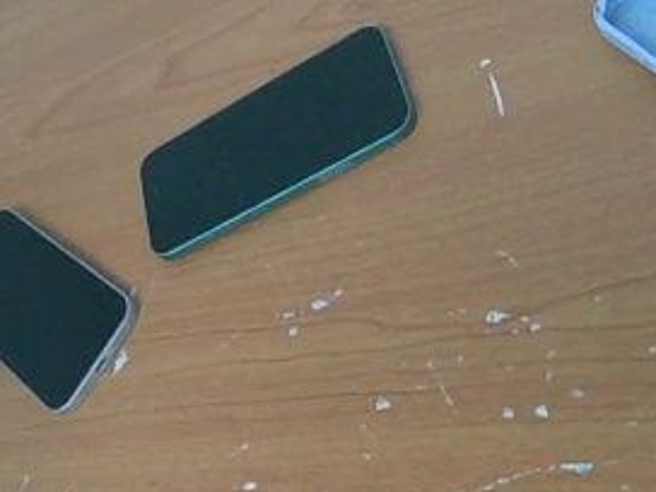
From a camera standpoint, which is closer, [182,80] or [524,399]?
[524,399]

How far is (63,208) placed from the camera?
21.35 inches

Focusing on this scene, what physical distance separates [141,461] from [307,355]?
9.5cm

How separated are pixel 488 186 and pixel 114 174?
22.7cm

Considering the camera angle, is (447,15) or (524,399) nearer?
(524,399)

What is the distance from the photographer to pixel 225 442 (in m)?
0.410

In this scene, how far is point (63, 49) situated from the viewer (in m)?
0.617

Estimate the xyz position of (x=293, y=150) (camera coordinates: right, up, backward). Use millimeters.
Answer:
(-18, 45, -459)

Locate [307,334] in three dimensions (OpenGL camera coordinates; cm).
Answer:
(-1.0, -3.9, -41.6)

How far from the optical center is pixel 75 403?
0.464 metres

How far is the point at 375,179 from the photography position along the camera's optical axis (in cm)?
43.7

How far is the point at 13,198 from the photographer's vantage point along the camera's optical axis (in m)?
0.572

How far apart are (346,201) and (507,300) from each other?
0.097m

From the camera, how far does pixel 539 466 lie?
13.37 inches

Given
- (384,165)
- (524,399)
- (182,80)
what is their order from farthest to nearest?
(182,80) → (384,165) → (524,399)

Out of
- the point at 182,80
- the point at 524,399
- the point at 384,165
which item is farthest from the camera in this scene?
the point at 182,80

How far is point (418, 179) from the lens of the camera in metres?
0.425

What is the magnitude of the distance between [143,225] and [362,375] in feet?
0.558

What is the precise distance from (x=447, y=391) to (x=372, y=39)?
0.184 metres

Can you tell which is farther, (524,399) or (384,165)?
(384,165)

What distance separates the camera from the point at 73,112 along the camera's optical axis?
58.0 cm

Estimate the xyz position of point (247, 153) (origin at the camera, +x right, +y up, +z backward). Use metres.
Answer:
(-0.041, 0.046, -0.474)
